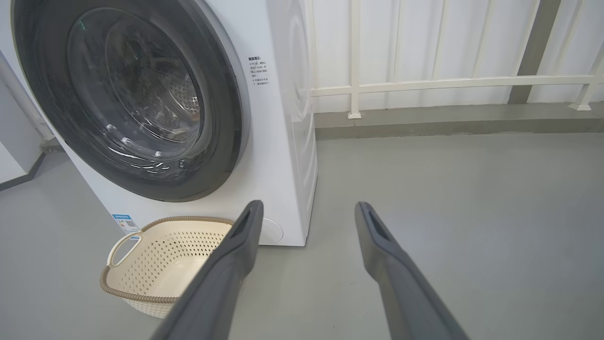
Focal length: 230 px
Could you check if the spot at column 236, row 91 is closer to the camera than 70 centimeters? Yes.
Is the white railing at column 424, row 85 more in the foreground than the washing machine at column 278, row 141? No.
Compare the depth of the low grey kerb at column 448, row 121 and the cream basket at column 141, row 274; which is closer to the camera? Should be the cream basket.
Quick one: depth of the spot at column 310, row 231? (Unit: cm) About 69.5 centimeters from the camera.
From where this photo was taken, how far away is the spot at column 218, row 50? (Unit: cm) 34.7 centimeters from the camera.
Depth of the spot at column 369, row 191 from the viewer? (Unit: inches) Roughly 32.9 inches from the viewpoint.
